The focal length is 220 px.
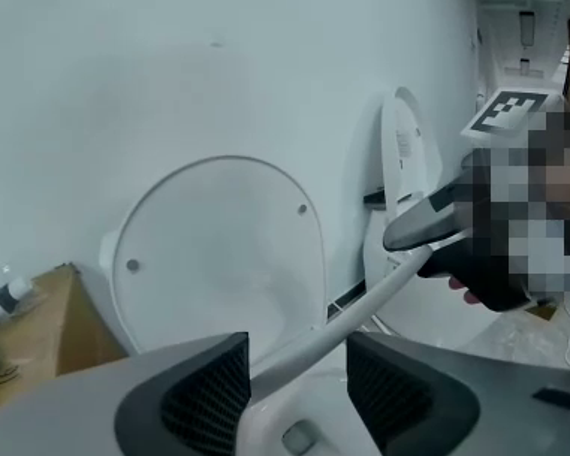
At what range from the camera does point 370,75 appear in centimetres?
72.7

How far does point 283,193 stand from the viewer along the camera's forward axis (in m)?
0.37

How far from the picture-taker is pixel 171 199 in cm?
26.8

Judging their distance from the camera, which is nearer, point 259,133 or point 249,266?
point 249,266

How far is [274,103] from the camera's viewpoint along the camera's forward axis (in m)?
0.54

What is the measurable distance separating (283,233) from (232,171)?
0.14m

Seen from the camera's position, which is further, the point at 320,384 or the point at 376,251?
the point at 376,251

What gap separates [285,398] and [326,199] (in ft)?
2.01

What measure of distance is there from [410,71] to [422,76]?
0.16 meters

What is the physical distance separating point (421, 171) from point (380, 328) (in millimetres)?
771

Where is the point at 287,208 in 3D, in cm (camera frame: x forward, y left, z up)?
(37.9, -0.5, 3.3)

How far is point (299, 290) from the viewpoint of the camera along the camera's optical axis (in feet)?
1.44

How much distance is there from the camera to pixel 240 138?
52.1cm

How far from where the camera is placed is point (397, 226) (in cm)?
19.4

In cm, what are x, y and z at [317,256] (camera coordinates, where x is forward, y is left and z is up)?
(44.2, -6.5, -5.7)

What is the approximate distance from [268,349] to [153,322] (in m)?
0.24

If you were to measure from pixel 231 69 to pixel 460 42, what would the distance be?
2.12 meters

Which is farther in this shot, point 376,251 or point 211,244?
point 376,251

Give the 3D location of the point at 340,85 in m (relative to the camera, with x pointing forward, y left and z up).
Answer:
(0.656, -0.178, 0.468)

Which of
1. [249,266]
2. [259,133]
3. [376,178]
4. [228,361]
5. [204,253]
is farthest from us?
[376,178]

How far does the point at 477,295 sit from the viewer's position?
0.17 meters

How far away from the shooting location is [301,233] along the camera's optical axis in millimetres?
407

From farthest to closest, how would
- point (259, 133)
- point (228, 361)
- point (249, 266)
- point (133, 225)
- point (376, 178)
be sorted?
point (376, 178)
point (259, 133)
point (249, 266)
point (133, 225)
point (228, 361)
